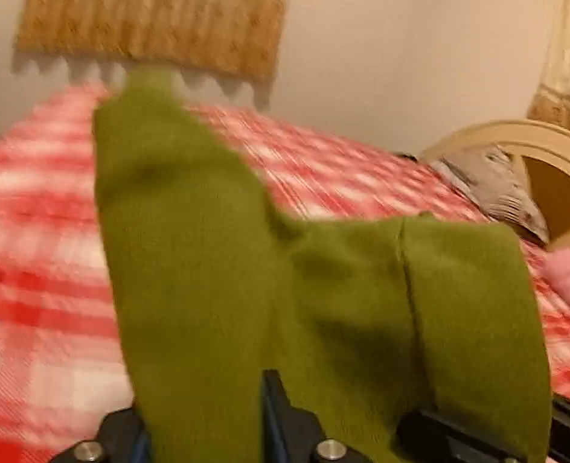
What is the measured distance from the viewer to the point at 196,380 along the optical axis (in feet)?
0.283

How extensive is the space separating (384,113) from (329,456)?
2.724 meters

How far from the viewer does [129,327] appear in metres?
0.094

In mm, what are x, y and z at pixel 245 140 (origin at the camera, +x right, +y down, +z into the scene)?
(-97, -241, 957)

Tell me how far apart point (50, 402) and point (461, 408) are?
234 millimetres

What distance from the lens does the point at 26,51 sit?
5.165 ft

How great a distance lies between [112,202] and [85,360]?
0.567 feet

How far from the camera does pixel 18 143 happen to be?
1.750 feet

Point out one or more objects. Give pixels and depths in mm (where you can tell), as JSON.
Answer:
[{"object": "headboard", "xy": [540, 159]}, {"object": "small olive-green knitted garment", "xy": [220, 261], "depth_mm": 109}, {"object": "grey pillow", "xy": [491, 189], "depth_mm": 1387}]

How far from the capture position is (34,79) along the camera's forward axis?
1.678 metres

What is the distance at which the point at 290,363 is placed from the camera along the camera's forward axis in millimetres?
131

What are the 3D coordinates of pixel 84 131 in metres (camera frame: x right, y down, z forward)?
(-0.404, -0.223, 0.672)

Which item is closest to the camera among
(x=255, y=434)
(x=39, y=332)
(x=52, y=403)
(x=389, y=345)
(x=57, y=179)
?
(x=255, y=434)

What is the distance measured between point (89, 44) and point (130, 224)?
83.91 inches

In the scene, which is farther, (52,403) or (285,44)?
(285,44)

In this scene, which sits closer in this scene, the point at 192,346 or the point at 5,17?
the point at 192,346

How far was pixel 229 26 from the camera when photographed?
1905mm

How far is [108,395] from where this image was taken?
21.0 centimetres
